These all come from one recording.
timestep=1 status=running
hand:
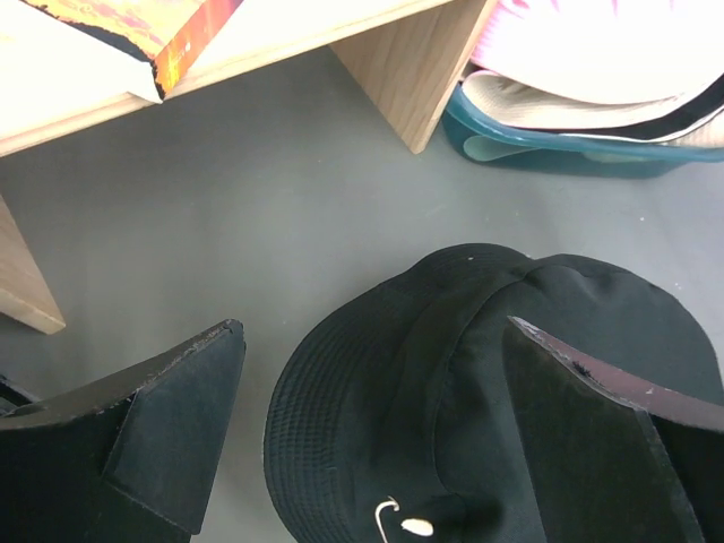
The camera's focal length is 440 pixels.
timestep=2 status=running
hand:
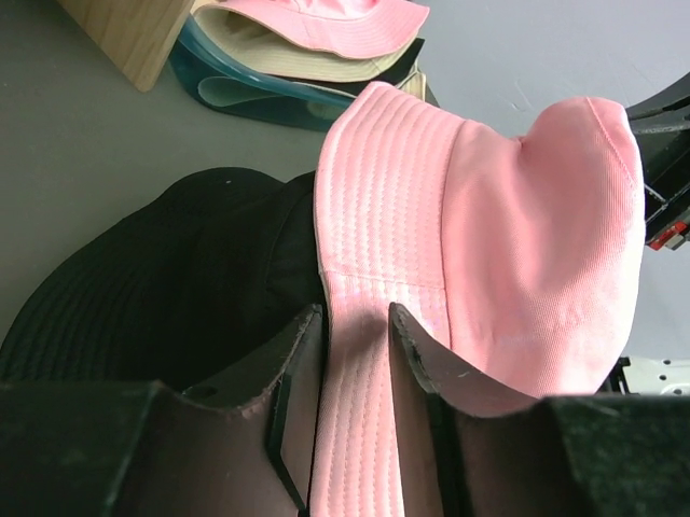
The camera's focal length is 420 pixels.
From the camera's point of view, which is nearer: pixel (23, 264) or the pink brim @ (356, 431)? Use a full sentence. Comparing how far pixel (23, 264) and the pink brim @ (356, 431) are from the camera, the nearer is the pink brim @ (356, 431).
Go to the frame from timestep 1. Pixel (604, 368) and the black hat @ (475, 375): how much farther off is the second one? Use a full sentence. With pixel (604, 368) set to zero depth, the black hat @ (475, 375) sits at 8.1 centimeters.
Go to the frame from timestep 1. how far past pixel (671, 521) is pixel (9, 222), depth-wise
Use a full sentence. With pixel (671, 521) set to zero depth, pixel (9, 222) sits at 30.6 centimeters.
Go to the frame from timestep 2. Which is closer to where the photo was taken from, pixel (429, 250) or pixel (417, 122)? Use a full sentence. From the camera's viewpoint, the closer of pixel (429, 250) and pixel (417, 122) is pixel (429, 250).
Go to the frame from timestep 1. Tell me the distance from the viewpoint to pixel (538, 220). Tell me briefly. In camera coordinates, pixel (538, 220) has a depth of 49.2 centimeters.
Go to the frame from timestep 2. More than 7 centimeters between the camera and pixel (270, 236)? yes
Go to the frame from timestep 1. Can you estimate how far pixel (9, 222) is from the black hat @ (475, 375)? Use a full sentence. As the crow flies, the black hat @ (475, 375) to pixel (9, 222) is 40.7 centimeters.
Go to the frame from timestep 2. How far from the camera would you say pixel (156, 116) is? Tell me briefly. The camera is separated from pixel (156, 116) by 40.7 centimeters.
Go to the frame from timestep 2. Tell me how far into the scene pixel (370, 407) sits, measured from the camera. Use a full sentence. Seen from the camera, pixel (370, 407) lies at a depth of 14.2 centimeters.
